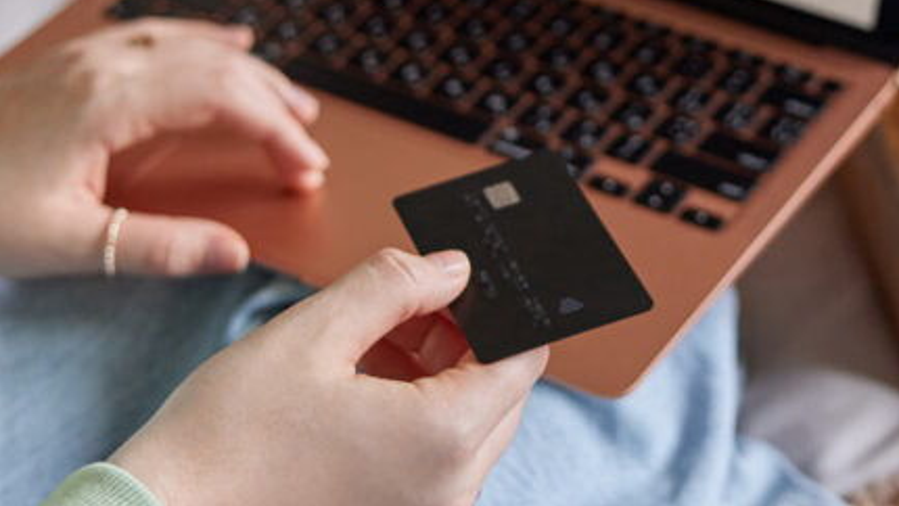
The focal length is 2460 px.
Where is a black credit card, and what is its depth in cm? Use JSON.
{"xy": [525, 256], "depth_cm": 77.2}
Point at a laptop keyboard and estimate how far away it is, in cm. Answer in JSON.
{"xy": [492, 61], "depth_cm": 95.7}
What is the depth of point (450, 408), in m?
0.73
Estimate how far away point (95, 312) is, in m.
0.90
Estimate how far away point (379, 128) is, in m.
0.93
